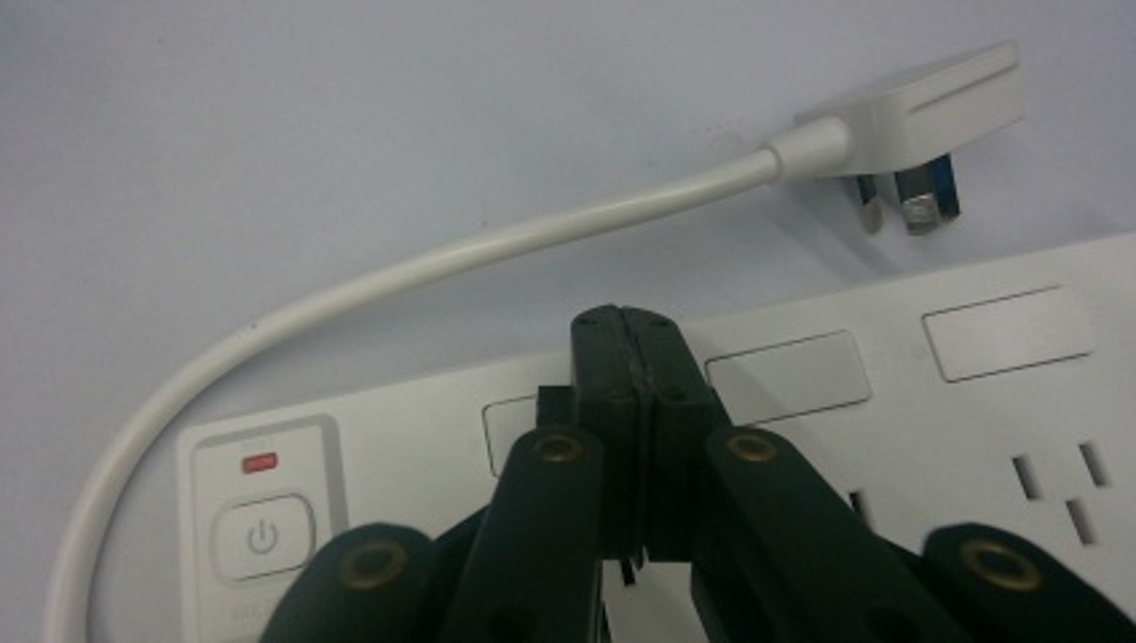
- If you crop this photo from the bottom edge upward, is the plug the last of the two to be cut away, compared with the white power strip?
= yes
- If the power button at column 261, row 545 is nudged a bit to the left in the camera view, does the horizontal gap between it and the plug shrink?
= no
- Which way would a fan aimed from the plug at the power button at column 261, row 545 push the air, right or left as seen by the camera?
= left
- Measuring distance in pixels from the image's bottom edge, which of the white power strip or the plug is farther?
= the plug
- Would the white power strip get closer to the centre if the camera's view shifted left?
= no
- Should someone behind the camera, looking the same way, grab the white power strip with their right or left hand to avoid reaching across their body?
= right
